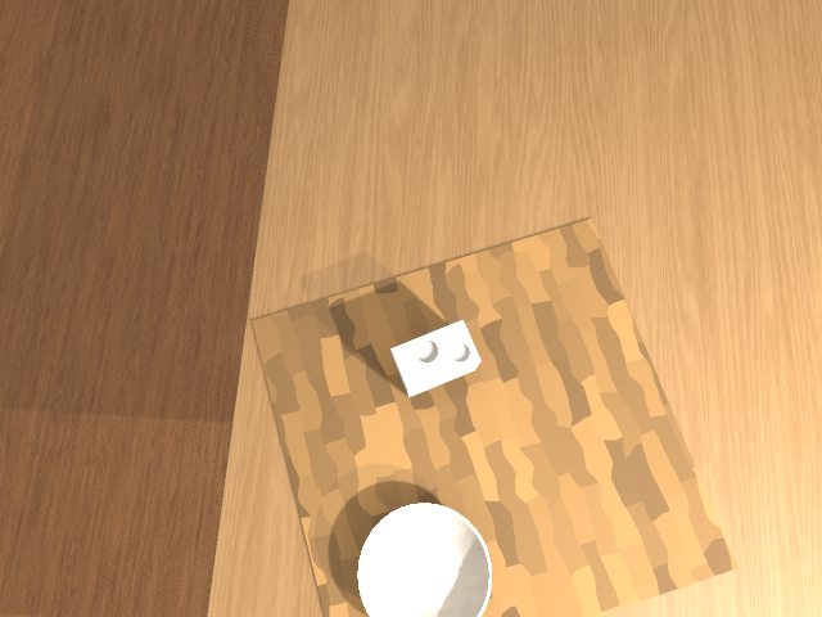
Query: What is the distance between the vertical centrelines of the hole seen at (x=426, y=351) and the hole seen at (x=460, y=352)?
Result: 3.4cm
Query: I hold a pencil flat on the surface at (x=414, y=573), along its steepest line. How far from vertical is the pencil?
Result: 90 deg
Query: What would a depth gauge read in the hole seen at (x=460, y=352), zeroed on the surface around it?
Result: 0.5cm
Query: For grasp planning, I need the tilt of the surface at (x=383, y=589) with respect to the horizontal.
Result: 40 deg
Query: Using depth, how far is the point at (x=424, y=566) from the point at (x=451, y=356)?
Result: 22.5cm
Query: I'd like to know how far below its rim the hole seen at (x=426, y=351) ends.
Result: 0.6cm
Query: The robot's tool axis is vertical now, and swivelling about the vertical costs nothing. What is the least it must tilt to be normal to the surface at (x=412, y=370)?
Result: 0 deg
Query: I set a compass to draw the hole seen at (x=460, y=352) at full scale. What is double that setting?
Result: 2.0cm
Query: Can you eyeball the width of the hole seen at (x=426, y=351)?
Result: 2.4cm
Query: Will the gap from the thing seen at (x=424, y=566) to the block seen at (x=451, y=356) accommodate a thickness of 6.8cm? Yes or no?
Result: yes
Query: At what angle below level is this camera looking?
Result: 76 deg
